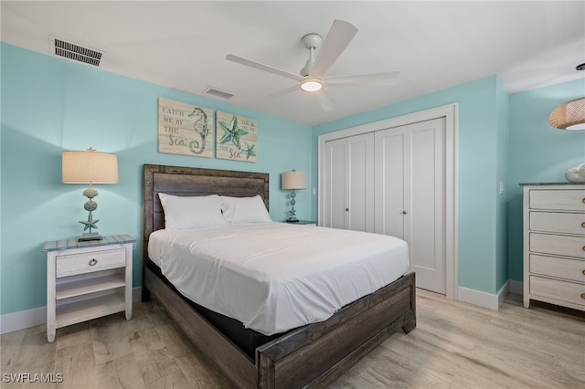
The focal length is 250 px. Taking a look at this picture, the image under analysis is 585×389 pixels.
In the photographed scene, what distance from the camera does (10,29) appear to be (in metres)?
1.96

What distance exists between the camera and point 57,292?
2088 millimetres

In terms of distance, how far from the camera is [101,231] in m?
2.55

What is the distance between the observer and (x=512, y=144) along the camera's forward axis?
3.17 meters

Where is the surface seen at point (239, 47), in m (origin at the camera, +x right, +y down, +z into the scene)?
(-0.46, -1.27, 2.16)

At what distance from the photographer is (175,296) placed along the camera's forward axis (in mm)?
1974

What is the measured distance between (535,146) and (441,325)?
2.48 m

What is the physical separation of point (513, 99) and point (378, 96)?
1.67m

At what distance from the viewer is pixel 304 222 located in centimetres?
403

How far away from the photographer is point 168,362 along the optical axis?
172cm

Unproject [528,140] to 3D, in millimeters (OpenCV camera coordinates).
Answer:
(2880, -663, 3053)

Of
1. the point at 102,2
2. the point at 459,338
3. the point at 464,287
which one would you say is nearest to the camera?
the point at 102,2

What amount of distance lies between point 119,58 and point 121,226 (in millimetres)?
1666

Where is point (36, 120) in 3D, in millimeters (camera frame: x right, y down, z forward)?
(-2308, -662, 2254)

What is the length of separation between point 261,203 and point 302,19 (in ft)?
7.28

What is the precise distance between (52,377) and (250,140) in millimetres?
3072

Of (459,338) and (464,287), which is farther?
(464,287)

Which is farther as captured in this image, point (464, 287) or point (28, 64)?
point (464, 287)

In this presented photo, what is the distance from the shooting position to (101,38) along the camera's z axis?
2057 millimetres

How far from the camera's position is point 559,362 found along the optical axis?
5.75 ft

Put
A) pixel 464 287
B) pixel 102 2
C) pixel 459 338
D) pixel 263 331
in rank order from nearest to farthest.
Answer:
pixel 263 331
pixel 102 2
pixel 459 338
pixel 464 287

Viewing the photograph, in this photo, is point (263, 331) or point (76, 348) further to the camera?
point (76, 348)

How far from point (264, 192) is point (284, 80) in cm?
166
